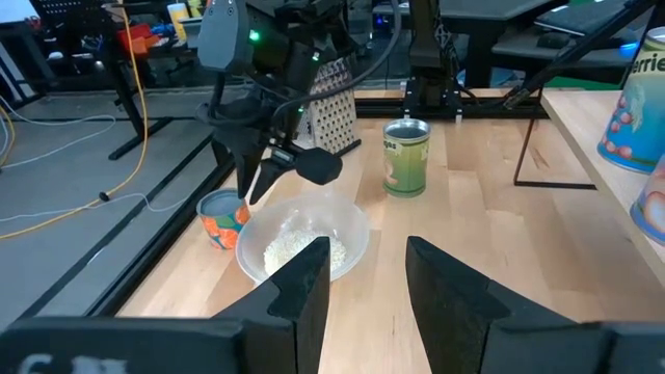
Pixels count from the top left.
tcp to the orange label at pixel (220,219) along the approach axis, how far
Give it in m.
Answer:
Roughly 0.296 m
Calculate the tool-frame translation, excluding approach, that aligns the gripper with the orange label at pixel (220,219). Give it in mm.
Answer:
Left: 159 mm; down: 127 mm
